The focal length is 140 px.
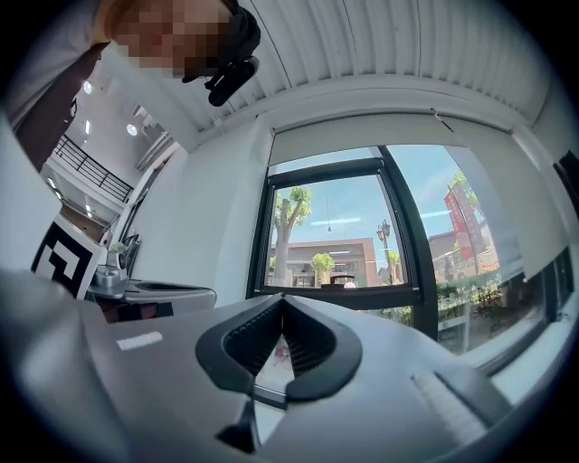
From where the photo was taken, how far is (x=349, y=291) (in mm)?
608

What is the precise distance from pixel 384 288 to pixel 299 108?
62.95 inches

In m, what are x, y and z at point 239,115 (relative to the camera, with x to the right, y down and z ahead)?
(-0.515, -1.264, 1.213)

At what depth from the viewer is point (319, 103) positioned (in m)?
1.012

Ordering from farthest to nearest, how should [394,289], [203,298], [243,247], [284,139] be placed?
[284,139] → [243,247] → [394,289] → [203,298]

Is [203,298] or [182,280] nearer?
[203,298]

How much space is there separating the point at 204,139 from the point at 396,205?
2222 mm

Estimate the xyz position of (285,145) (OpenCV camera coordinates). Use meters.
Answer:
(-0.003, -0.764, 1.129)

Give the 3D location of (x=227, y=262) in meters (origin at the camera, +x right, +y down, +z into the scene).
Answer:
(-0.284, 0.165, 0.626)

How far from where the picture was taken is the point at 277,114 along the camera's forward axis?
1145mm

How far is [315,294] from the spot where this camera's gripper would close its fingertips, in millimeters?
638

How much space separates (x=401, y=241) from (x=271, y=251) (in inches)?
30.59

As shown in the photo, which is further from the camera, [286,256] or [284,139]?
[284,139]

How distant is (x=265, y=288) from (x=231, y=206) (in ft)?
1.647

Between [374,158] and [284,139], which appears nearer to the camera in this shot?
[374,158]

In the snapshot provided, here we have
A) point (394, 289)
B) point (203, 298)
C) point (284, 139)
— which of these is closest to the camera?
point (203, 298)

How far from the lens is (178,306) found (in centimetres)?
9.4

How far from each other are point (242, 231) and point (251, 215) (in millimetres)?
141

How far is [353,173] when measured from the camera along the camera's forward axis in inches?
33.55

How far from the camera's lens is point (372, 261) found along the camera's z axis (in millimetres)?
667

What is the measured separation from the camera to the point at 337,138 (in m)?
0.937

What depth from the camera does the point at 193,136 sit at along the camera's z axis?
1507mm

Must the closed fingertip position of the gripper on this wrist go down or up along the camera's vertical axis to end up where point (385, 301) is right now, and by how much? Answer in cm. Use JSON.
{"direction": "down", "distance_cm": 30.0}

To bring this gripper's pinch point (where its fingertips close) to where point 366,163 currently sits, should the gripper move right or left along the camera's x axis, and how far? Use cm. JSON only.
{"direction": "right", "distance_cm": 56.5}

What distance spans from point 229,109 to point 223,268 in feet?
6.005

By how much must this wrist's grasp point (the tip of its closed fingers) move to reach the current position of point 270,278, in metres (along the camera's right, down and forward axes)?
(-0.092, 0.256, 0.719)

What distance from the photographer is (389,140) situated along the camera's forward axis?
2.493 ft
